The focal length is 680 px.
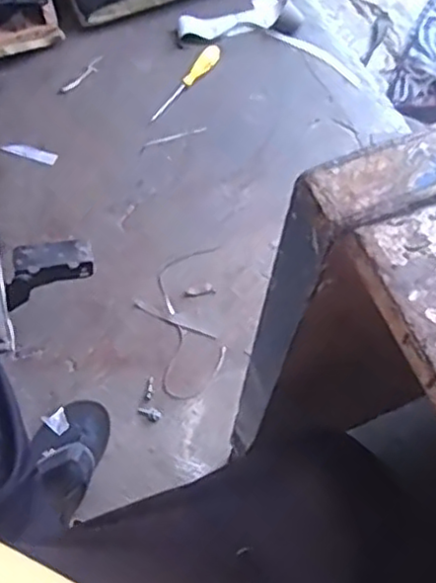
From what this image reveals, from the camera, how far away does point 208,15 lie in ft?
4.83

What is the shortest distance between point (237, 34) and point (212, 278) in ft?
1.89

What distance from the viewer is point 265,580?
47.2 centimetres

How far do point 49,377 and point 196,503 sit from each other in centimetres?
66.6

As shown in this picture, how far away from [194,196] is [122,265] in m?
0.20

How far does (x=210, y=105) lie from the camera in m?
1.38

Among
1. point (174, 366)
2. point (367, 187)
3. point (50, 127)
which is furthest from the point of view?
point (50, 127)

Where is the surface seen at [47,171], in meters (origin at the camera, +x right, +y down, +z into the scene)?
(-0.332, -0.232, 1.309)

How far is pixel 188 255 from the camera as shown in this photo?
1231mm

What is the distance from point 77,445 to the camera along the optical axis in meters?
1.05

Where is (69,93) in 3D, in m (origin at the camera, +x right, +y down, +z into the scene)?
(-0.306, -0.404, 1.387)

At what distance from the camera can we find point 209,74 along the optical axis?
141.2 cm

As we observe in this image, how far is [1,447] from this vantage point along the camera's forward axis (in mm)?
678

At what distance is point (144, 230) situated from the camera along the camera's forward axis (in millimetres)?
1250

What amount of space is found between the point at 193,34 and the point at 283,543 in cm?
118.2

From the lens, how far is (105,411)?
1110 millimetres

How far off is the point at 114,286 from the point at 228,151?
357 mm

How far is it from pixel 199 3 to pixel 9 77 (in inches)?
17.23

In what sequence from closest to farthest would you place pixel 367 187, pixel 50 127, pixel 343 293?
pixel 367 187 < pixel 343 293 < pixel 50 127

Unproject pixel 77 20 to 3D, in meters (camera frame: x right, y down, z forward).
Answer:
(-0.298, -0.569, 1.432)

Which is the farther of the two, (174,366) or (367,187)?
(174,366)

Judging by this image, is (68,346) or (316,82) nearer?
(68,346)

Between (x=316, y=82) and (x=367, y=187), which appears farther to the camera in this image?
(x=316, y=82)
